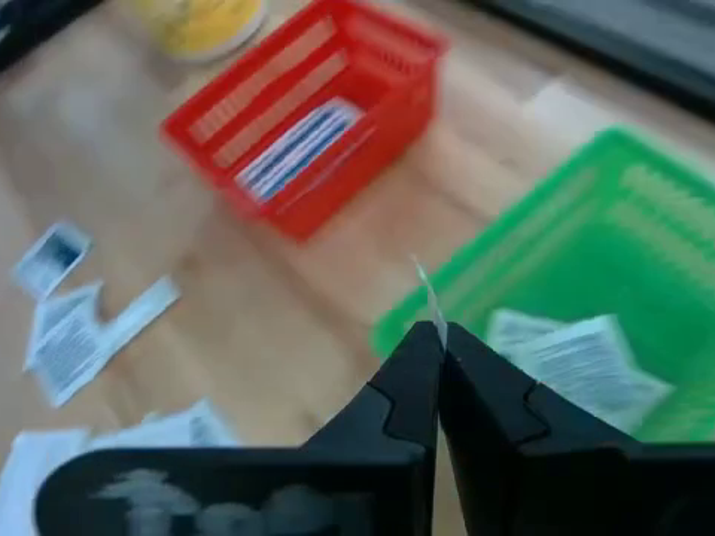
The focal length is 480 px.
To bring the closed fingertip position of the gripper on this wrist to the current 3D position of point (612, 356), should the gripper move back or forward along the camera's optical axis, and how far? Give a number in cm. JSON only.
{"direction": "forward", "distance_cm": 10.3}

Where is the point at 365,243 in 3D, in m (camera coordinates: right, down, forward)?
(0.006, -0.015, 0.293)

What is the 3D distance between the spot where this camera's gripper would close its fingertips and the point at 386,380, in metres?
0.034

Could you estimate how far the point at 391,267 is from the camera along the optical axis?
11.03 inches

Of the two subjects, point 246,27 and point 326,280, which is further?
point 246,27

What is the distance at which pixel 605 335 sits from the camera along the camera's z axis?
0.215 metres

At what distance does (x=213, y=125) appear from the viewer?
0.327m

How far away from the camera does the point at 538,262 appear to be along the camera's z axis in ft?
0.801

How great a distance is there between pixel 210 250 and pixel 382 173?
12.3cm

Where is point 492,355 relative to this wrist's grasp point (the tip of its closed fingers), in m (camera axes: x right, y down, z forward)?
(0.005, -0.002, -0.021)

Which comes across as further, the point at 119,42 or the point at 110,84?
the point at 119,42

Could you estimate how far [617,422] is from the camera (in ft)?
0.663

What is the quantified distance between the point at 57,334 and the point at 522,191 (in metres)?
0.308

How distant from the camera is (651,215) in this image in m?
0.220

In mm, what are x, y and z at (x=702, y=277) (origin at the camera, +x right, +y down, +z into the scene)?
(163, 5, 214)

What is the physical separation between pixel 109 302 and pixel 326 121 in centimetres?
18.9

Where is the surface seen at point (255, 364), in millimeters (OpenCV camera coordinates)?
(-56, 54, 278)

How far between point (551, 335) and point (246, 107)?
0.243 metres

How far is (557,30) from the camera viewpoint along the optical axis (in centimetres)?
30.8

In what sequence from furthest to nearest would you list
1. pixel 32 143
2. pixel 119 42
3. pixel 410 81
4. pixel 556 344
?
pixel 119 42, pixel 32 143, pixel 410 81, pixel 556 344

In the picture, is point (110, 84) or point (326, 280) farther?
point (110, 84)

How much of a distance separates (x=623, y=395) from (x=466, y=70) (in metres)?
0.237

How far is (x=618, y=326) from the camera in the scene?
0.736ft

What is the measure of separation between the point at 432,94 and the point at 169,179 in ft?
0.671

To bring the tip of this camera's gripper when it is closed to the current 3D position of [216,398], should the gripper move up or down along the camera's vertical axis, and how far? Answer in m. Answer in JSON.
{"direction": "down", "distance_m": 0.054}

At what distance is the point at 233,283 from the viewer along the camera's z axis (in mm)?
309

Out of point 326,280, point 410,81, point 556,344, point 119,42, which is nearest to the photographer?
point 556,344
